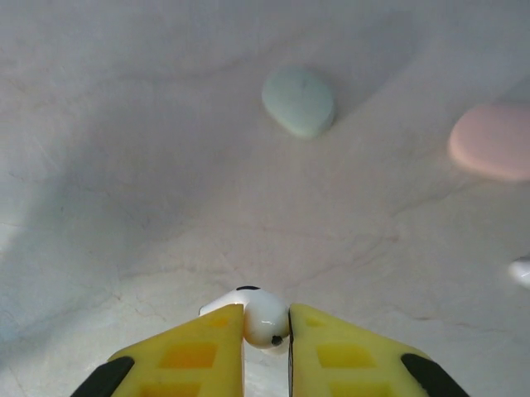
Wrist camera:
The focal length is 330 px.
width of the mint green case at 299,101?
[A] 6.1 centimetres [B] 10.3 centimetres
[A]

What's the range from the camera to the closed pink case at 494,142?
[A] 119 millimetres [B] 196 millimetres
[B]

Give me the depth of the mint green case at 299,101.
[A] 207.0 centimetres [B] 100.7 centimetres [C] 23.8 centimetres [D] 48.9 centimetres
[C]

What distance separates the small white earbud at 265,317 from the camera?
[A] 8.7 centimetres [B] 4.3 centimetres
[A]

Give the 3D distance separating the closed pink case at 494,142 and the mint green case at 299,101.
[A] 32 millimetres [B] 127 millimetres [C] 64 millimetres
[B]

